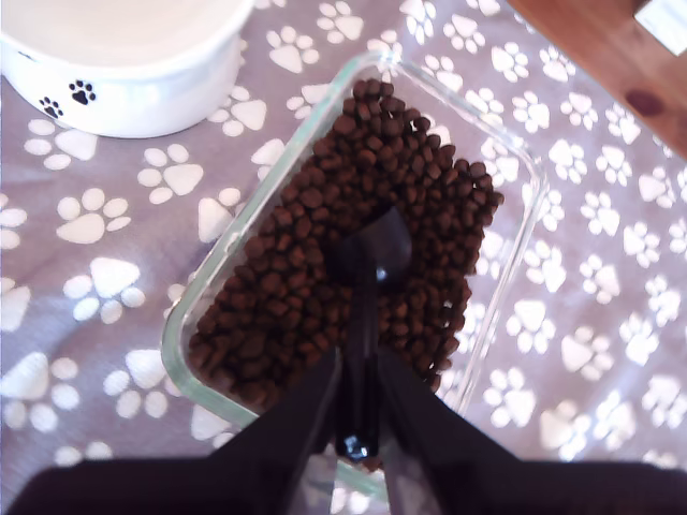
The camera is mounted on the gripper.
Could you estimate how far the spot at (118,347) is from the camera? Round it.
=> Approx. 22cm
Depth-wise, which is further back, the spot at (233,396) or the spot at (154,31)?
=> The spot at (154,31)
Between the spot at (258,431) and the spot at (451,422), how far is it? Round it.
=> Approx. 4cm
